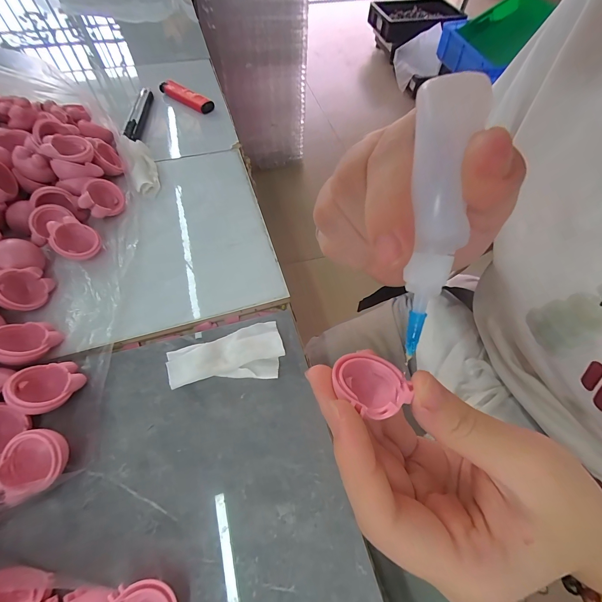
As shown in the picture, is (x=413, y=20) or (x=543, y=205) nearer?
(x=543, y=205)

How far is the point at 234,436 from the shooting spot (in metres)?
0.169

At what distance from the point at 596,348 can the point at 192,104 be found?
0.430 metres

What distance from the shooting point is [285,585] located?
0.449ft

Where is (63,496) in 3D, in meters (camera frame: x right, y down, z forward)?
(-0.123, 0.101, 0.152)

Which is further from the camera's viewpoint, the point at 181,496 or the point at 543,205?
the point at 543,205

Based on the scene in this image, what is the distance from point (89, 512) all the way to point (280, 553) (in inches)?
3.90

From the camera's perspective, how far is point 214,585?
0.448 ft

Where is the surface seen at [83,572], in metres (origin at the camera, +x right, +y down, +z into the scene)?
(-0.101, 0.127, 0.137)

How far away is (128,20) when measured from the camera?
1.060 meters

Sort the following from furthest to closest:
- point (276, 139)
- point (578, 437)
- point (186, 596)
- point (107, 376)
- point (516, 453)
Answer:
point (276, 139), point (578, 437), point (107, 376), point (186, 596), point (516, 453)

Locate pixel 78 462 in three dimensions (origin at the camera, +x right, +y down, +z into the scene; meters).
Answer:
(-0.121, 0.088, 0.160)

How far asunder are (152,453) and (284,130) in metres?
1.525

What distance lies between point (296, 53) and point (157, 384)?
4.788ft

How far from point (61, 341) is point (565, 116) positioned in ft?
1.131

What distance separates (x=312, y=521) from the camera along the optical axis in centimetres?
15.0

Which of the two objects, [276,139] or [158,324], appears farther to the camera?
[276,139]

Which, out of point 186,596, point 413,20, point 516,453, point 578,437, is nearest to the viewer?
point 516,453

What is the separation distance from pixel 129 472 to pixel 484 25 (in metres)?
2.417

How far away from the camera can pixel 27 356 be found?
172mm

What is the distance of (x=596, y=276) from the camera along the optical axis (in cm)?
17.2

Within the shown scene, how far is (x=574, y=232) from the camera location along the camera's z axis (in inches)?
7.09

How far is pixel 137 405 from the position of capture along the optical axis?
175 mm
